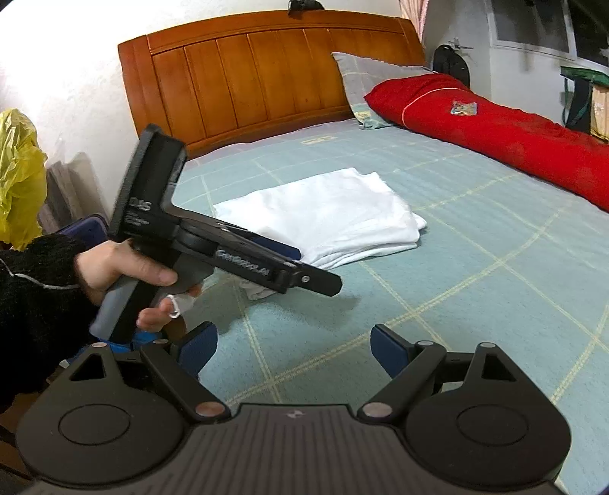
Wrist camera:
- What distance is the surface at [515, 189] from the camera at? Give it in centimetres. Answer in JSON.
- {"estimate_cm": 40.9}
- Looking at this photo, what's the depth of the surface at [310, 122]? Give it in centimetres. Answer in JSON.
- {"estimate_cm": 104.6}
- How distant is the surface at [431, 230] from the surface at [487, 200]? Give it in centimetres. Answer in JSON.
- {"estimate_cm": 16.5}
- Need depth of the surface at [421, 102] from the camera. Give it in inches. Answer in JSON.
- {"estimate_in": 29.6}
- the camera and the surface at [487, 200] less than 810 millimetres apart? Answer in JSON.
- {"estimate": true}
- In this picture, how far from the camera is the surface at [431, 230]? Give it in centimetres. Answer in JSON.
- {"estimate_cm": 34.0}
